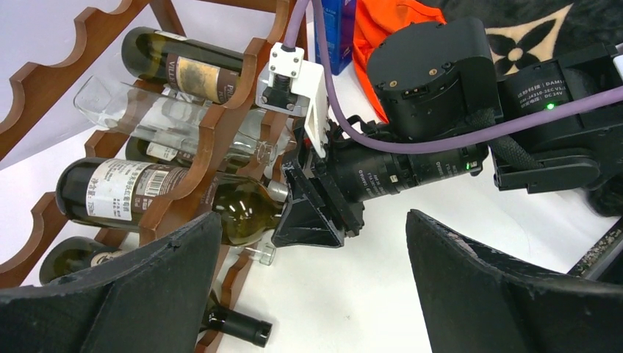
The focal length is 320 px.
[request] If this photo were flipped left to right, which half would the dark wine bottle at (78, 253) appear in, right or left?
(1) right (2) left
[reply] 1
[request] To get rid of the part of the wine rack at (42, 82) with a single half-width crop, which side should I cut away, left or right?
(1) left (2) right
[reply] 1
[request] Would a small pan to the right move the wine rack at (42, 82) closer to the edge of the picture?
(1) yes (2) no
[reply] 1
